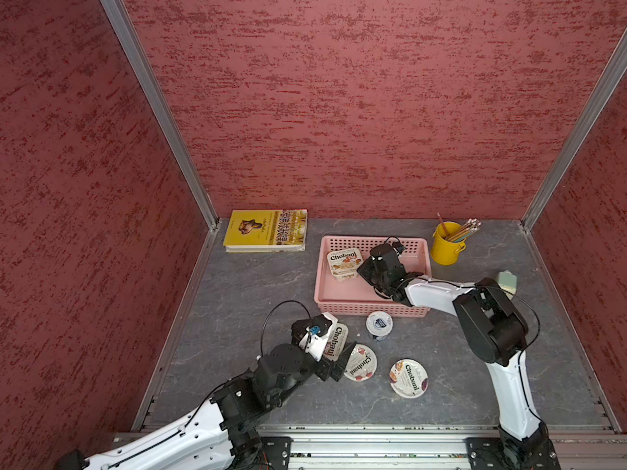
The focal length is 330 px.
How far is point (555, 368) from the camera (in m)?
0.89
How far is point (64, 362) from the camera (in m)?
0.64
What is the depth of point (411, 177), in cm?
112.1
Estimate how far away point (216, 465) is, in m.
0.61
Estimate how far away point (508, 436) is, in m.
0.66
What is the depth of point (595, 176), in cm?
93.3
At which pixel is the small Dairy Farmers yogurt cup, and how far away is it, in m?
(379, 323), 0.904 m
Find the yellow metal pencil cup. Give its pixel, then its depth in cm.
(445, 252), 106.1 cm
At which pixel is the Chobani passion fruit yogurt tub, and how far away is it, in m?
(409, 378), 0.816 m
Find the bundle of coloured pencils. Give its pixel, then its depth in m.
(471, 226), 0.992 m
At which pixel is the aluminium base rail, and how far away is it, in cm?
(303, 454), 76.7 cm
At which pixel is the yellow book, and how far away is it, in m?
(246, 231), 1.150 m
